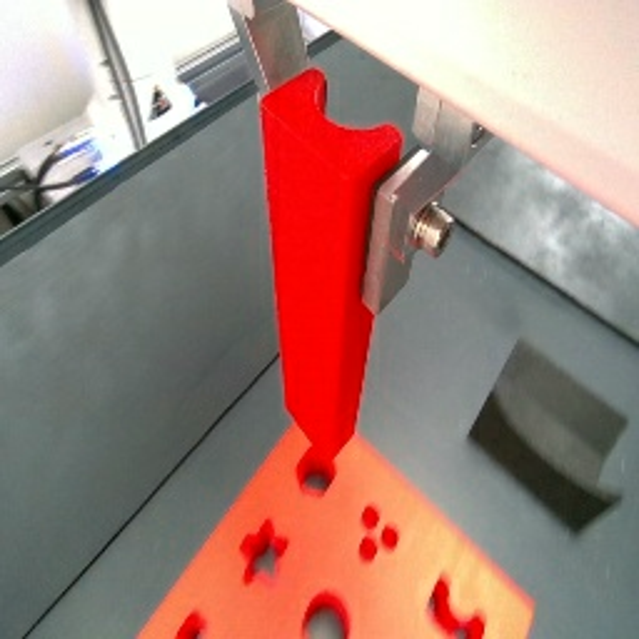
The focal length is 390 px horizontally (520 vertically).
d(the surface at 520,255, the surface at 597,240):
9.0 cm.
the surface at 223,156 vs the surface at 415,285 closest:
The surface at 223,156.
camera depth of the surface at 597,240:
50.0 cm.
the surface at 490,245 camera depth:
56.8 cm.
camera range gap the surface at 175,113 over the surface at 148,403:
16.1 cm.
